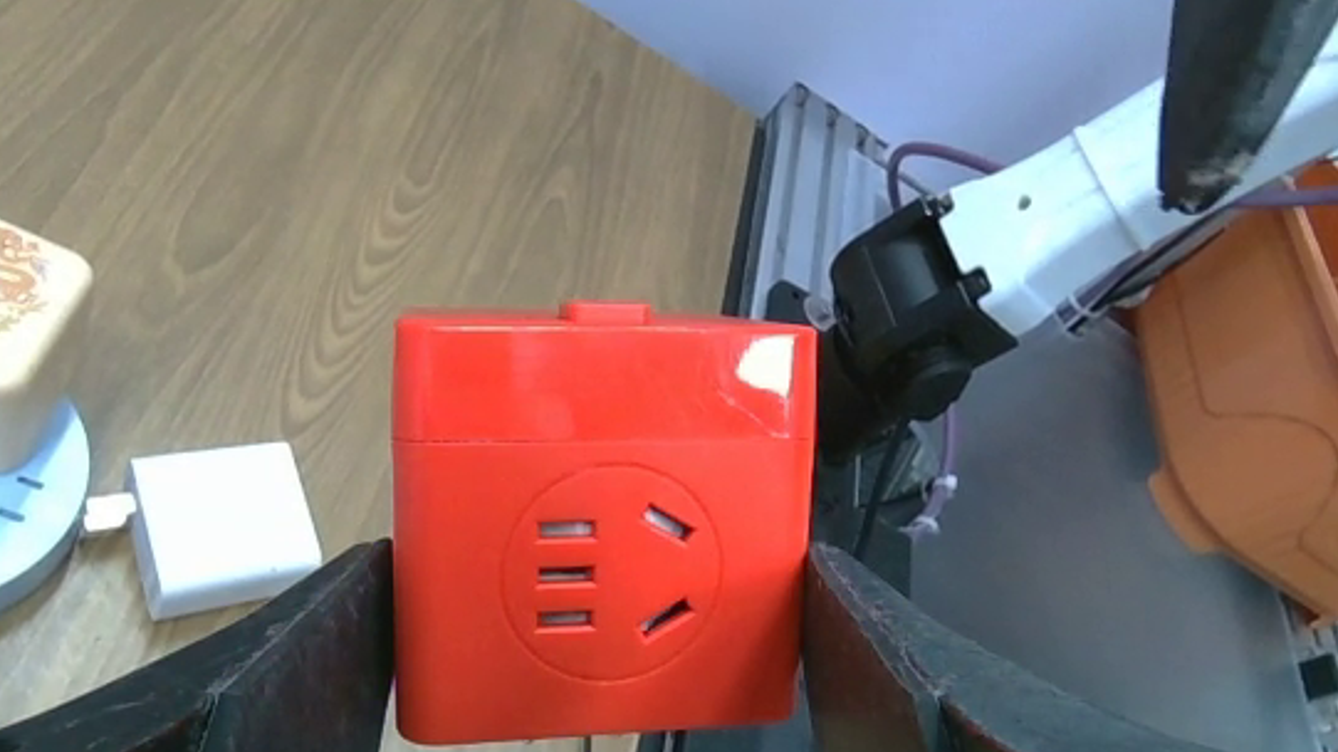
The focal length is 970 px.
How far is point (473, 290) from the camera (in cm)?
49.5
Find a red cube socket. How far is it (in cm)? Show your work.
Position in the image: (607, 456)
Edges: (604, 305), (604, 733)
Size in pixels = 733 - 305 = 428 px
Real size ~ 6.0 cm
Distance from the camera = focal length * real size / size in pixels = 970 * 6.0 / 428 = 13.6 cm
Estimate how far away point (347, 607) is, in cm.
12.2
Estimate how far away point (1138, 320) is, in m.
0.815
